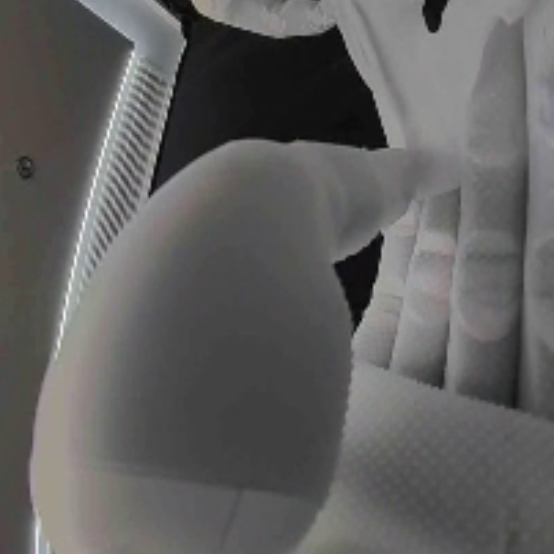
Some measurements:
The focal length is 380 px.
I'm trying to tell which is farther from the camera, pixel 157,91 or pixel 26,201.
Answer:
Pixel 157,91
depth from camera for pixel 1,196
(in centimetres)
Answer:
Roughly 103.8 cm
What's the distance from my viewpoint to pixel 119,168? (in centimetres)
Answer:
Roughly 130.6 cm
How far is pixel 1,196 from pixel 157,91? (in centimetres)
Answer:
Roughly 67.7 cm
